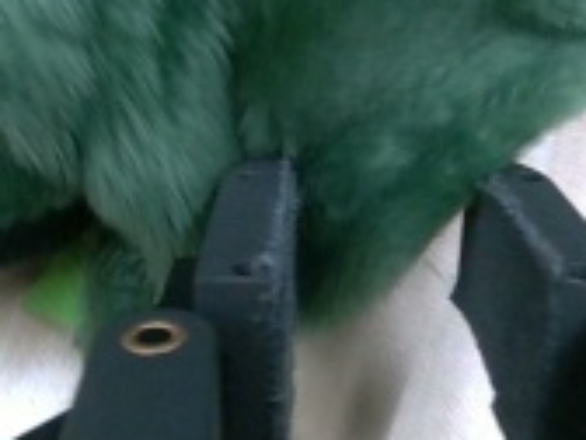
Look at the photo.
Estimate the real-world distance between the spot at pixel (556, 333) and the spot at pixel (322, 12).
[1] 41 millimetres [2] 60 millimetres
2
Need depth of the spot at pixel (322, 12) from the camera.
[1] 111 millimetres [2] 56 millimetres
1
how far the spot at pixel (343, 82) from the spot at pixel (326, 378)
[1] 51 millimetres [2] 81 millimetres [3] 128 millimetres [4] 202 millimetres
1
